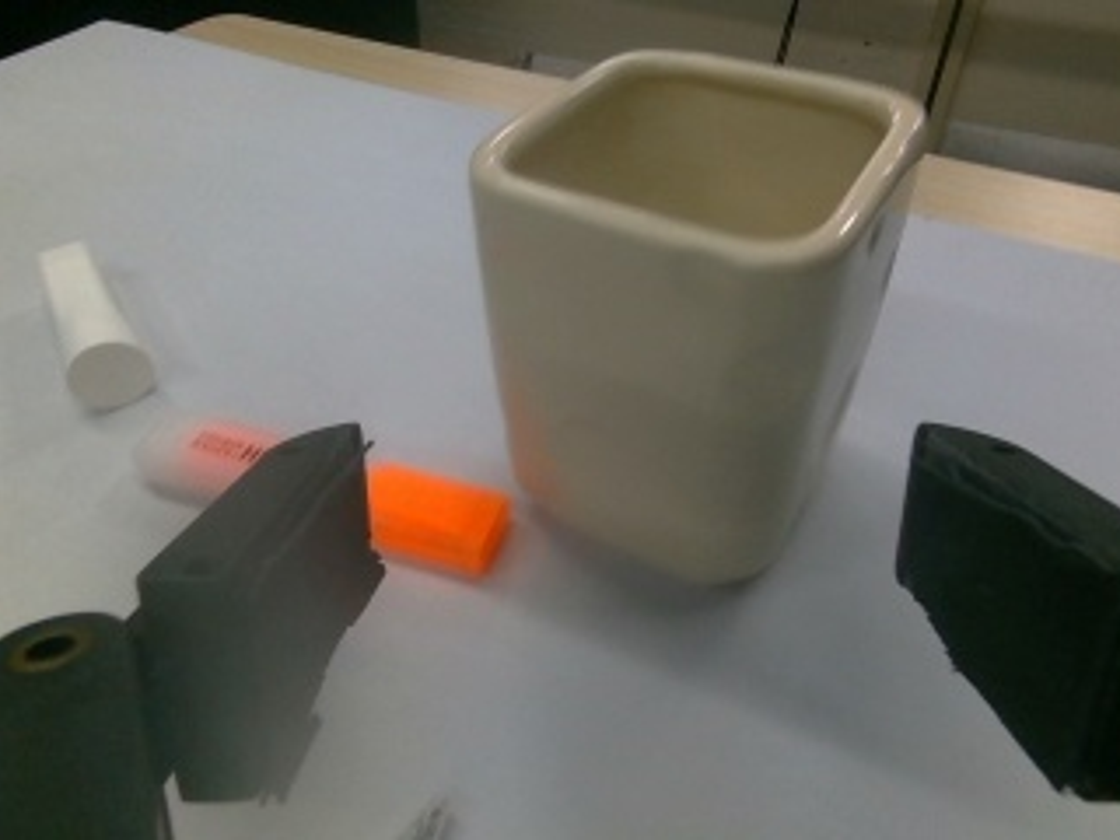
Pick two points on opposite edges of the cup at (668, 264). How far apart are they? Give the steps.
Real size ≈ 12.8 cm
Endpoints: (600, 539), (720, 60)
Size in the image = √((720 - 600)² + (539 - 60)²) = 494 px
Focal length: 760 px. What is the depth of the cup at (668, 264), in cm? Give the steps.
Distance = focal length · real size / size in the image = 760 · 12.8 / 494 = 19.7 cm
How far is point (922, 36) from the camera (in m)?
1.251
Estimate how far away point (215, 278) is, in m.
0.321
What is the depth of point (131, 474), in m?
0.245
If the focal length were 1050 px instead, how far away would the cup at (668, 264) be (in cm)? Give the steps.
Distance = focal length · real size / size in the image = 1050 · 12.8 / 494 = 27.2 cm
